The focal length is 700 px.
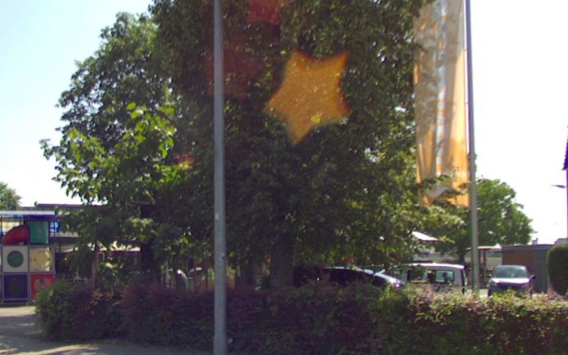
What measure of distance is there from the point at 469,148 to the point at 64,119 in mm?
13463

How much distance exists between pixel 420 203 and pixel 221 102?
395 centimetres

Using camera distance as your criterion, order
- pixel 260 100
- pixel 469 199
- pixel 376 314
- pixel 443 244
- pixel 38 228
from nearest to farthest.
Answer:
pixel 376 314
pixel 260 100
pixel 469 199
pixel 443 244
pixel 38 228

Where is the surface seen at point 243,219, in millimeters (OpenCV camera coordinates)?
(-661, 652, 11455)

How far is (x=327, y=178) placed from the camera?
1044 centimetres

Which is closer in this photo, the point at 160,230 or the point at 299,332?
the point at 299,332

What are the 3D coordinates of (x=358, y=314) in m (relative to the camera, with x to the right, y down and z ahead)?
(0.93, 1.70, 9.20)

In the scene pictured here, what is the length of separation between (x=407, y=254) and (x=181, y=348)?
4.81 meters

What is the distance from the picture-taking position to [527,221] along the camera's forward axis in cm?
7927

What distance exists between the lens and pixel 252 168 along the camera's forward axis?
10.6 meters

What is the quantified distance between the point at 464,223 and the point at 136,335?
5.75 metres

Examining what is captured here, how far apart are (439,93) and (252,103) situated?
10.1 feet

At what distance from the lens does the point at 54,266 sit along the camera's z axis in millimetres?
29841

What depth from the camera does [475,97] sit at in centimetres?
1280

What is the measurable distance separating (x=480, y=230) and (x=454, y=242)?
1014 mm

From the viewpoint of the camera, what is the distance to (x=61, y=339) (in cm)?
1227

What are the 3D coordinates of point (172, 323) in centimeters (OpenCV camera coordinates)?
(-171, 221, 1072)

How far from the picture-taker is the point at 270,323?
9911 millimetres

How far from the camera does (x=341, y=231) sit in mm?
12149

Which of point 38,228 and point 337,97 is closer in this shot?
point 337,97

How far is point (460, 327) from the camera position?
866 cm

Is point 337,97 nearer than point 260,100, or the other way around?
point 260,100

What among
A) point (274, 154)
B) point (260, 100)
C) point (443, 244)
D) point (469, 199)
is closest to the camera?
point (274, 154)
